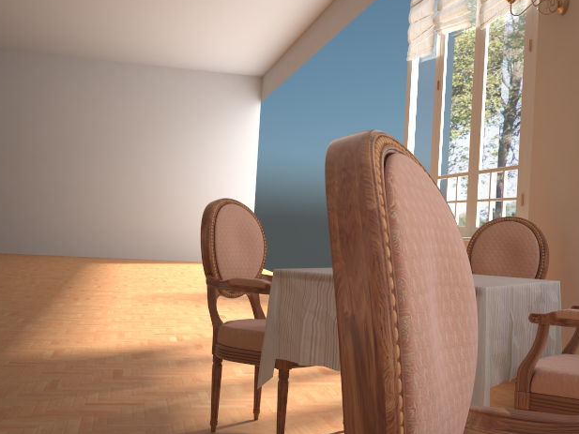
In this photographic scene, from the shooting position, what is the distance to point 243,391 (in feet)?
13.7

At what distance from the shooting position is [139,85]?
57.0ft

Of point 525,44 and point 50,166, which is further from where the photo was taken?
point 50,166

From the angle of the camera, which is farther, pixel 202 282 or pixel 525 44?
pixel 202 282

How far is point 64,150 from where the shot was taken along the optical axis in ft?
56.1

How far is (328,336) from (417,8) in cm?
527

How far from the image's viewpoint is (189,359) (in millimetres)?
5062

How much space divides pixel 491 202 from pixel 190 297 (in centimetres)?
437

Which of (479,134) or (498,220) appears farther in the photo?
(479,134)

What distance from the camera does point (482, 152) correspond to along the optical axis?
592 centimetres

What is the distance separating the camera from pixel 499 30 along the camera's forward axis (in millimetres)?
5746

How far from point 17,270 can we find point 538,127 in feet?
31.6

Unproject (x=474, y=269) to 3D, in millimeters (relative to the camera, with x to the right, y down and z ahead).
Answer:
(849, 242, 3771)

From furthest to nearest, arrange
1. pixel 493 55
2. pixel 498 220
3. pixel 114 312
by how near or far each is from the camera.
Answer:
pixel 114 312, pixel 493 55, pixel 498 220

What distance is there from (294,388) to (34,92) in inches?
555

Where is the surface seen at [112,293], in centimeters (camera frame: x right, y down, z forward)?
(-190, 83, 918)

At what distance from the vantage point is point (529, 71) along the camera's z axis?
17.2 ft

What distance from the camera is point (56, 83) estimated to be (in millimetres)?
17075

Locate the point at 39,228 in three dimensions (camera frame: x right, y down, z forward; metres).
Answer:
(-4.93, 0.22, 17.02)

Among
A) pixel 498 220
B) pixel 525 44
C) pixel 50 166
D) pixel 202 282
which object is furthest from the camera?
pixel 50 166

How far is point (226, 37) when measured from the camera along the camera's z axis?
14.3m

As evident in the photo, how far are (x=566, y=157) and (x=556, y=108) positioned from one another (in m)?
0.27

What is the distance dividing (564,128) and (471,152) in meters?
2.34
